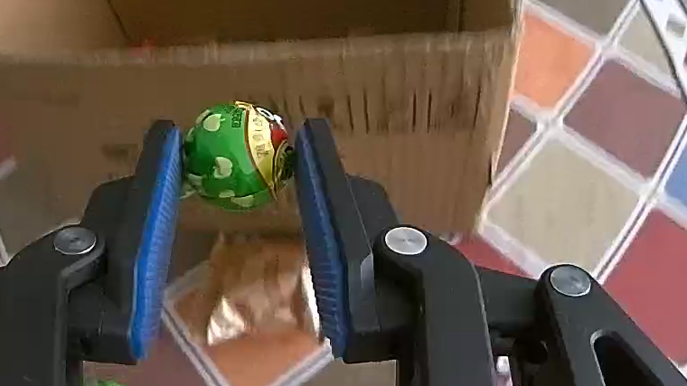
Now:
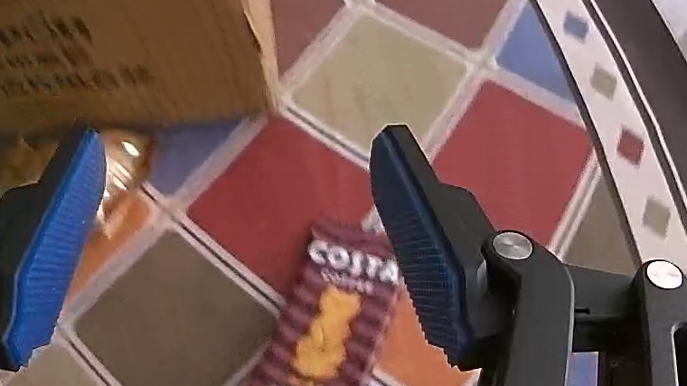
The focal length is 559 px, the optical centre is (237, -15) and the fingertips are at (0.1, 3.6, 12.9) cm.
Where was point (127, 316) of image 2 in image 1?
out of view
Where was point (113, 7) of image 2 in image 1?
[377, 149]
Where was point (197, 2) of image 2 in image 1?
[455, 151]
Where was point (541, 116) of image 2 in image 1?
out of view
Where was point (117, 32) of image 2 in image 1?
[370, 167]
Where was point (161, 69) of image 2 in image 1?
[394, 198]
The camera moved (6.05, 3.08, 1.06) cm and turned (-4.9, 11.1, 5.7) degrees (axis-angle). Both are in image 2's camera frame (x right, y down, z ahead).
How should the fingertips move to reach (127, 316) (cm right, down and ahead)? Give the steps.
In image 1: out of view, so can't triangulate
Depth by eye ≈ 20.4 cm
Right of the camera ≈ -4.7 cm
Down from the camera ≈ 14.1 cm
Offset = (right, down, depth) - fingertips = (-4.7, 14.1, 20.4) - (0.1, 3.6, 12.9) = (-4.8, 10.5, 7.5) cm
Between the fingers? no
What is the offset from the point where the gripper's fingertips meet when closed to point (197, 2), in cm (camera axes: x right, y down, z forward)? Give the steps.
In image 1: (455, 151)
Lens distortion: too large to triangulate
Depth by eye ≈ 19.2 cm
Right of the camera = (x - centre x) × depth / focal length = (197 - 237) × 19.2 / 559 = -1.4 cm
Down from the camera = (y - centre y) × depth / focal length = (2 - (-15)) × 19.2 / 559 = 0.6 cm
Offset = (right, down, depth) - fingertips = (-1.4, 0.6, 19.2) - (0.1, 3.6, 12.9) = (-1.5, -3.0, 6.3) cm
Between the fingers? no
